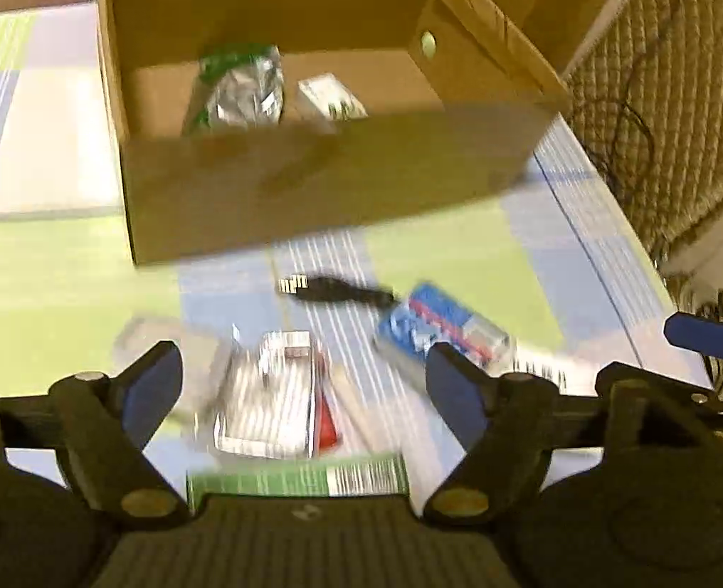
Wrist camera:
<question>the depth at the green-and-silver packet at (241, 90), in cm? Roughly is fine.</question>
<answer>approx. 39 cm</answer>
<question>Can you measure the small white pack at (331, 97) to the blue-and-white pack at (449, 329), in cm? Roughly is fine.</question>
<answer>approx. 23 cm</answer>
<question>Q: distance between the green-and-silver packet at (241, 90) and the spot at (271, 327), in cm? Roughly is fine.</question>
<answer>approx. 19 cm</answer>
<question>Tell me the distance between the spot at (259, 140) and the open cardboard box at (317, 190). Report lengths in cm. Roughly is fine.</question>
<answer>approx. 8 cm</answer>
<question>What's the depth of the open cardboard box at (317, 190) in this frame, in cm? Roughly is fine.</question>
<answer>approx. 35 cm</answer>
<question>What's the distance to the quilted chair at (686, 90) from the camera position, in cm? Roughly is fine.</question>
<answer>approx. 73 cm</answer>
